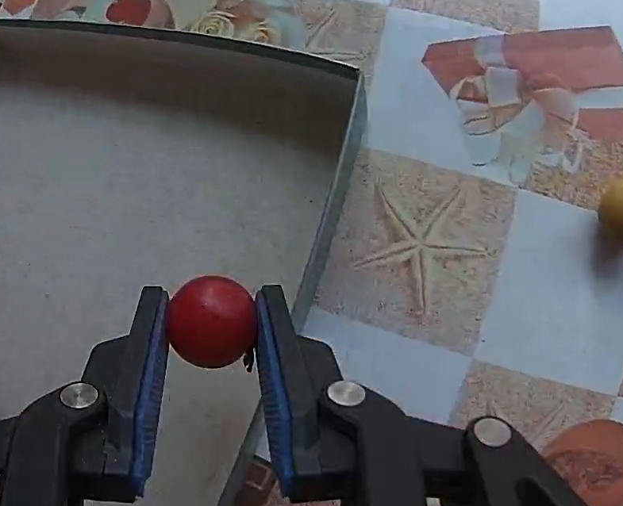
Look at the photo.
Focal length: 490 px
what is distance of pixel column 345, row 35 to the camera
Answer in centimetres. Answer: 18.9 cm
what depth is pixel column 144, row 46 at
Answer in centimetres. Answer: 17.8 cm
So how far away from us is pixel column 309, row 174 in this picture, in centimetres? Answer: 18.3 cm
Guess how far pixel column 191, row 229 is from the lens. Answer in centimetres. Answer: 18.7 cm
Estimate how far pixel column 528, row 20 lies from pixel column 394, row 55 in the physical scene. Answer in centimetres. Answer: 6.4 cm
What depth does the camera see pixel column 528, row 20 at, in centimetres? Answer: 17.6 cm
Estimate, in the real 3D scene, the distance from pixel column 345, row 35 to pixel column 144, row 46. Answer in centimetres. Answer: 8.5 cm
